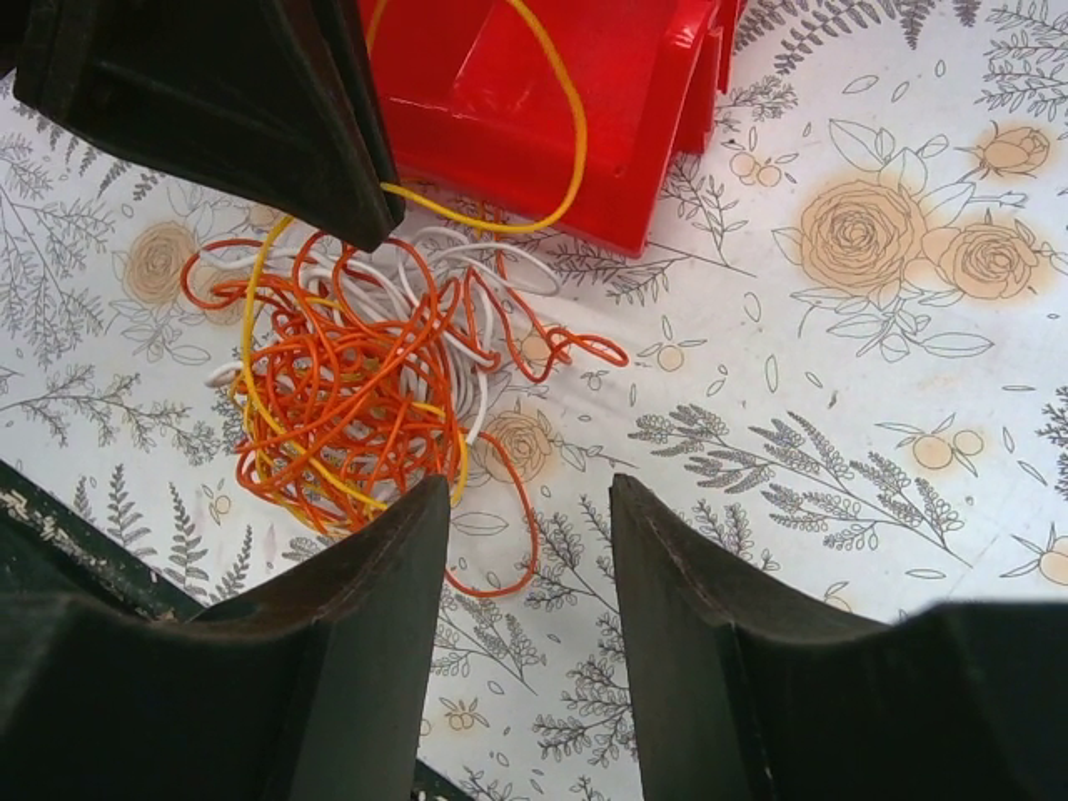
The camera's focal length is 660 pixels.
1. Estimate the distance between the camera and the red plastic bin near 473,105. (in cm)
26.8 cm
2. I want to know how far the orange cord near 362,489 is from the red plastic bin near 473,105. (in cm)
16.2 cm
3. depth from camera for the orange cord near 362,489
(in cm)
22.1 cm
